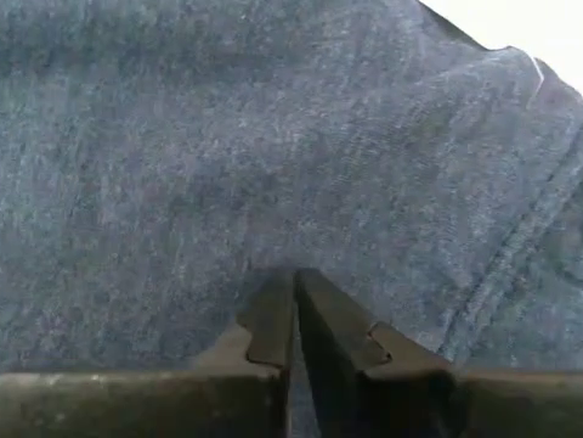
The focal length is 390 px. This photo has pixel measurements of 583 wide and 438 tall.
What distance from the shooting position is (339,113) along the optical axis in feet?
0.364

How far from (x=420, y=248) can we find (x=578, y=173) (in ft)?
0.171

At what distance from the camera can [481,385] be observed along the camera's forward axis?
36 mm

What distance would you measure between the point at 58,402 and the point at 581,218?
137 mm

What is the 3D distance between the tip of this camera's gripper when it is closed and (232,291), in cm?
1.7

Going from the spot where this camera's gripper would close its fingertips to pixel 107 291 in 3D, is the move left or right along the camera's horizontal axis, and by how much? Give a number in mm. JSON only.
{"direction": "left", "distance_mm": 48}

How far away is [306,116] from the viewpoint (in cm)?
11.0

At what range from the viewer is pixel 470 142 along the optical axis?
0.117 metres

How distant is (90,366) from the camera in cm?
9.5

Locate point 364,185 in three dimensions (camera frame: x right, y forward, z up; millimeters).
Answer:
(20, 111, 9)

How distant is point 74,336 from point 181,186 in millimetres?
47

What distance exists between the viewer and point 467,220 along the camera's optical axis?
0.115 m

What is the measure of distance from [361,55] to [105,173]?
7.9cm

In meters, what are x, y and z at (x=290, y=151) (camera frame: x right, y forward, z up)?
(0.000, 0.106, 0.018)

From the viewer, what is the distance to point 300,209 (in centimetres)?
10.8

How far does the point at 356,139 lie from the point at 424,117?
0.021m

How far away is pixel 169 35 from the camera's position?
0.102 m

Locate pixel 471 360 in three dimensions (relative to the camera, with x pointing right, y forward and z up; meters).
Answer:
(0.049, 0.112, -0.039)

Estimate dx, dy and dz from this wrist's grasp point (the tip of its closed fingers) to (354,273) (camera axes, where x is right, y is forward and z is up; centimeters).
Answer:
(1.7, 0.0, 0.4)

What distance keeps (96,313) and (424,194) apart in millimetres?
94

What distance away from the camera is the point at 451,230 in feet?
0.375
